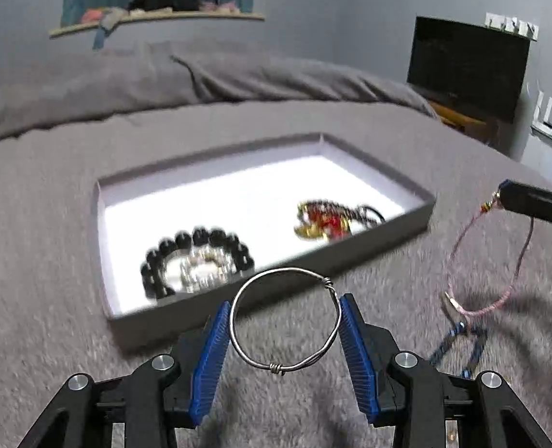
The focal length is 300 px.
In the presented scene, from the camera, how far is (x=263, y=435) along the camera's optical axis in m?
0.119

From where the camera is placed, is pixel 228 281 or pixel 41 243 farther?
pixel 41 243

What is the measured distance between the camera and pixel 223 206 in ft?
0.953

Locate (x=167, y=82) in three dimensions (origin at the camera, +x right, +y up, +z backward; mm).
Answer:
(-255, 332, -609)

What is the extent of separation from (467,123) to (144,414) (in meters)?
1.459

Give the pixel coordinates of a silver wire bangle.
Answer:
(284, 316)

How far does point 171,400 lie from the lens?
0.065 m

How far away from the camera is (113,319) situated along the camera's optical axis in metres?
0.135

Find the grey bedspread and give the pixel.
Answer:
[20, 299]

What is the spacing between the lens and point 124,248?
0.759ft

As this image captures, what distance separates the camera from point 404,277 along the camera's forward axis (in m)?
0.215

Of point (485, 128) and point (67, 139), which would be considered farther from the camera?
point (485, 128)

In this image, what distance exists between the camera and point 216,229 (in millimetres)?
243

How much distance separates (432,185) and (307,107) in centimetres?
40.2

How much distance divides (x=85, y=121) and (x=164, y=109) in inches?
7.64

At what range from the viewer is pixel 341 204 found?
11.54 inches

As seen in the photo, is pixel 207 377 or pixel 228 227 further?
pixel 228 227

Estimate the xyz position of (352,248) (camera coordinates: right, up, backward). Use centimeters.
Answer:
(5.6, -1.8, -21.3)

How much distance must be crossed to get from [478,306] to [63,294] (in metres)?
0.325
